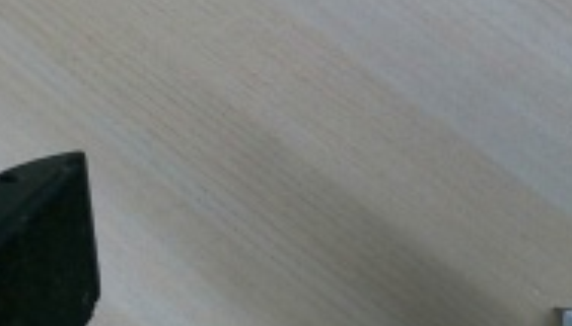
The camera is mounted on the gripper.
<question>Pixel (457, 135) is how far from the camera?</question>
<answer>The depth is 15.3 cm.</answer>
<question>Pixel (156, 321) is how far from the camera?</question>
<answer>The depth is 15.5 cm.</answer>
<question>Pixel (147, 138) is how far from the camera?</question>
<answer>The depth is 16.3 cm.</answer>
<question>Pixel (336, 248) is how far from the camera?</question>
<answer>The depth is 15.3 cm.</answer>
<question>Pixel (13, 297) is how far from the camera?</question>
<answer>The depth is 7.3 cm.</answer>
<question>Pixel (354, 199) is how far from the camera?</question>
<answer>The depth is 15.4 cm.</answer>
